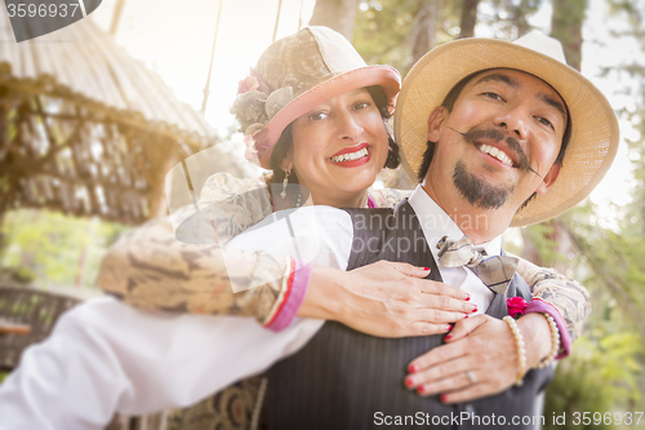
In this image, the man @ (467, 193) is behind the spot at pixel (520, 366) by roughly 12.6cm.
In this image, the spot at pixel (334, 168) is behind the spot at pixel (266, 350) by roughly 21.6cm.
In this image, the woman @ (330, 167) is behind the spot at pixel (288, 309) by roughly 24.2cm.
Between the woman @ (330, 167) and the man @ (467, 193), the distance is 22.3cm.
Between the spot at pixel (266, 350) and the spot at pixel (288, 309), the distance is 6.4cm.
